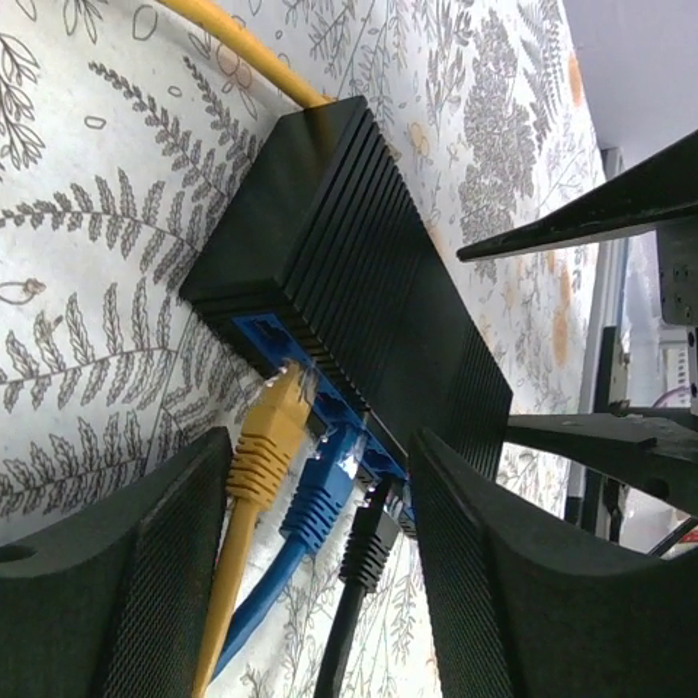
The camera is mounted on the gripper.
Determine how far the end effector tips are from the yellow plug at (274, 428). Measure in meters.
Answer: 0.012 m
